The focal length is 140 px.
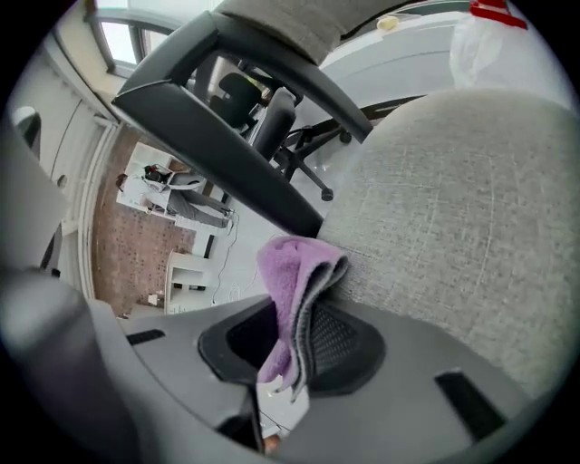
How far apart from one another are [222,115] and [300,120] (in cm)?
53.1

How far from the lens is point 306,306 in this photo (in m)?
0.088

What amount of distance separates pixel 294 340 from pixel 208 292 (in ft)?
8.020

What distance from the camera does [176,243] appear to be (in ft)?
6.840

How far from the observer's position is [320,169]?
0.828 m

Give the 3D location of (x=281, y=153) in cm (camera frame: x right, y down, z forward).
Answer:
(-6.5, -40.5, 68.0)

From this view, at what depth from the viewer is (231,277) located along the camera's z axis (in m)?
1.408

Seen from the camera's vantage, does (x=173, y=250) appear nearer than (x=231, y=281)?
No

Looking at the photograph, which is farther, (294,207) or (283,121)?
(283,121)

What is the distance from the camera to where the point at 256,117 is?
744mm

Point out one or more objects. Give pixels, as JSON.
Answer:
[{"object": "seat", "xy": [453, 208]}, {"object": "folded cloth", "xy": [290, 281]}]

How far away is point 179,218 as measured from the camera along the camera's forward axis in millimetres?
1574

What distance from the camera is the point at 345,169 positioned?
0.689 m

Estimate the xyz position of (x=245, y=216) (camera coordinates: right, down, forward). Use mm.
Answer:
(-588, -156, 1604)

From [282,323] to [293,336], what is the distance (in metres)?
0.012

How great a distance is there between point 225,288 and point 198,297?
126.6 centimetres

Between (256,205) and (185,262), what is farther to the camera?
(185,262)

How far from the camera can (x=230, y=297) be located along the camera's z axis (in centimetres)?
131.0
